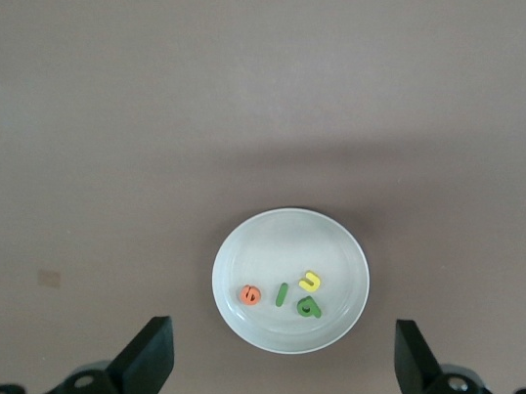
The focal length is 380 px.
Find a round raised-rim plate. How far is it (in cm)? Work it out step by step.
Position in the image: (278, 245)
Endpoints: (212, 281), (369, 281)
Span in the image = 369 - 212 = 157 px
Actual span ≈ 19.9 cm
Depth = focal length × actual span / span in the image = 380 × 19.9 / 157 = 48.2 cm
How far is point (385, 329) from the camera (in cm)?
51.8
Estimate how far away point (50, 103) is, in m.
0.459
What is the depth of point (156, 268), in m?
0.501
